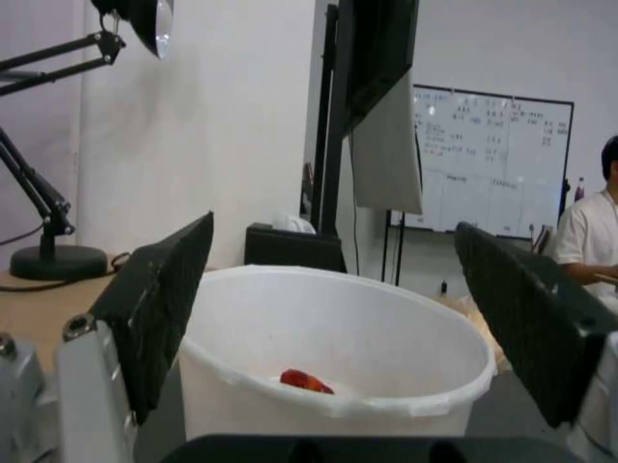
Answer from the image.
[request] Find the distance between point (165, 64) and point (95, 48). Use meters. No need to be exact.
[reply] I'd say 0.15 meters.
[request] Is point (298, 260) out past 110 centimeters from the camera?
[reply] no
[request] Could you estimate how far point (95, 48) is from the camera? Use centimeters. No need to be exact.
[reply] Looks like 70 centimeters.
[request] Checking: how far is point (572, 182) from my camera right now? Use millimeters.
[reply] I'd estimate 2870 millimeters.
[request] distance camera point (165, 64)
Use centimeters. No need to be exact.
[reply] 73 centimeters from the camera.
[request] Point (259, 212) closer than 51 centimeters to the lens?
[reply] no
